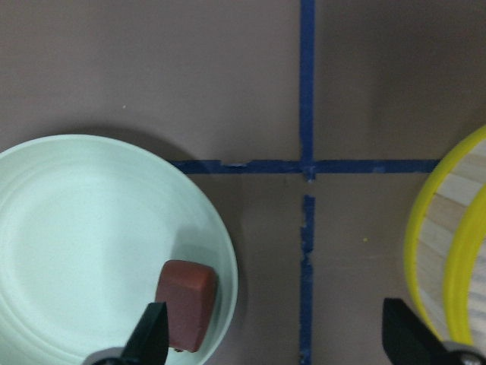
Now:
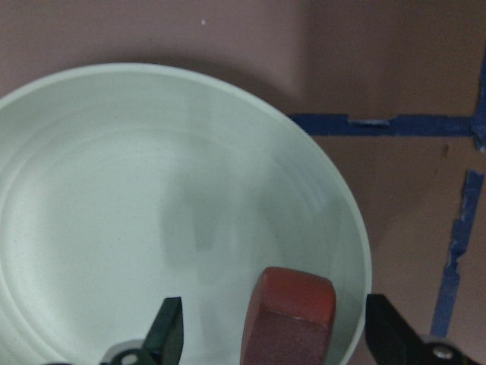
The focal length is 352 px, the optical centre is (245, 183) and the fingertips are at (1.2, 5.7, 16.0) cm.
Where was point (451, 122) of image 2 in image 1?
[286, 164]
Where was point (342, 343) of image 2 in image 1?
[226, 311]
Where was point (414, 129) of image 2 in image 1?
[263, 169]
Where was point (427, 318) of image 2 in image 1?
[296, 300]
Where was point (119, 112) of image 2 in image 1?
[72, 160]
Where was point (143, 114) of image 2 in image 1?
[87, 161]
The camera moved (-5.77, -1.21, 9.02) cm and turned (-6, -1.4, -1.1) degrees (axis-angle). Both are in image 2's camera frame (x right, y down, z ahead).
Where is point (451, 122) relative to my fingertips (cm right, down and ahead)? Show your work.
In image 1: (286, 164)
Lens distortion: small
With the camera's turn undone = (286, 164) rotated by (6, 1.4, 1.1) degrees = (296, 127)
Disparity in x = 296 - 451 = -155 px
Pixels from centre = 296 - 245 = 51 px
Depth = (focal length · move right - pixels from centre · move ahead) / disparity = (352 · (-5.77) - 51 · 9.02) / (-155) = (-2031.04 - 460.02) / (-155) = -2491.06 / (-155) = 16.1 cm
Right of the camera = (x - centre x) · depth / focal length = (451 - 245) · 16.1 / 352 = 9.4 cm
Down from the camera = (y - centre y) · depth / focal length = (122 - 183) · 16.1 / 352 = -2.8 cm
Offset = (right, down, depth) - fingertips = (9.4, -2.8, 16.1) - (1.2, 5.7, 16.0) = (8.2, -8.5, 0.1) cm
If I closed now, would that point be between the fingertips? no
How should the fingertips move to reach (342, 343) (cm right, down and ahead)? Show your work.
In image 1: (226, 311)
Lens distortion: small
With the camera's turn undone = (226, 311) rotated by (6, 1.4, 1.1) degrees = (233, 270)
Disparity in x = 233 - 342 = -109 px
Pixels from centre = 233 - 245 = -12 px
Depth = (focal length · move right - pixels from centre · move ahead) / disparity = (352 · (-5.77) - (-12) · 9.02) / (-109) = (-2031.04 - (-108.24)) / (-109) = -1922.8 / (-109) = 17.6 cm
Right of the camera = (x - centre x) · depth / focal length = (342 - 245) · 17.6 / 352 = 4.9 cm
Down from the camera = (y - centre y) · depth / focal length = (343 - 183) · 17.6 / 352 = 8.0 cm
Offset = (right, down, depth) - fingertips = (4.9, 8.0, 17.6) - (1.2, 5.7, 16.0) = (3.7, 2.3, 1.6) cm
If I closed now, would that point be between the fingertips? no
